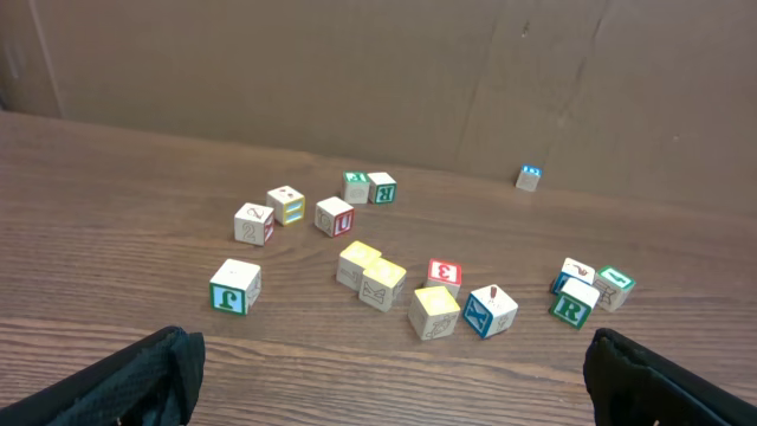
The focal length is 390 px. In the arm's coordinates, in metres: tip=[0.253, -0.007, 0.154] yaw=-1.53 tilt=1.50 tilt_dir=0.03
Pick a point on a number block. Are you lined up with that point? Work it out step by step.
Number block: at (234, 282)
Where the gripper would land, going straight down: below the picture
Error right in the picture ≈ -0.090 m
Error up in the picture ≈ 0.168 m
Picture right, in the arm's axes = (cos(yaw), sin(yaw)) = (cos(-1.53), sin(-1.53)) = (0.041, -0.999)
Picture up, in the arm's axes = (-sin(yaw), cos(yaw)) = (0.999, 0.041)
Move = error right · picture right + error up · picture up = -0.090 · (0.041, -0.999) + 0.168 · (0.999, 0.041) = (0.164, 0.097) m
Goal = tip + move = (0.253, -0.007) + (0.164, 0.097) = (0.417, 0.090) m
Length of the move = √(0.164² + 0.097²) = 0.191 m
Lined up (within 0.02 m)? 0.191 ≥ 0.02, so no
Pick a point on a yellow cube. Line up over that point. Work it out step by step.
Yellow cube: at (434, 308)
Where the gripper would land, going straight down: below the picture
Error right in the picture ≈ 0.069 m
Error up in the picture ≈ 0.164 m
Picture right, in the arm's axes = (cos(yaw), sin(yaw)) = (cos(-1.53), sin(-1.53)) = (0.041, -0.999)
Picture up, in the arm's axes = (-sin(yaw), cos(yaw)) = (0.999, 0.041)
Move = error right · picture right + error up · picture up = 0.069 · (0.041, -0.999) + 0.164 · (0.999, 0.041) = (0.167, -0.062) m
Goal = tip + move = (0.253, -0.007) + (0.167, -0.062) = (0.420, -0.069) m
Length of the move = √(0.167² + (-0.062)²) = 0.178 m
Already lined up (within 0.02 m)? 0.178 ≥ 0.02, so no
